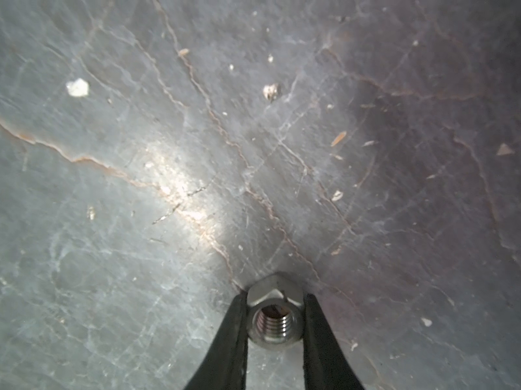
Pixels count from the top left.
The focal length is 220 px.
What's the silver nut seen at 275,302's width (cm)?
Roughly 2.1 centimeters.
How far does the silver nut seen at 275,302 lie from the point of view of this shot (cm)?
Looks like 8.5 centimeters.
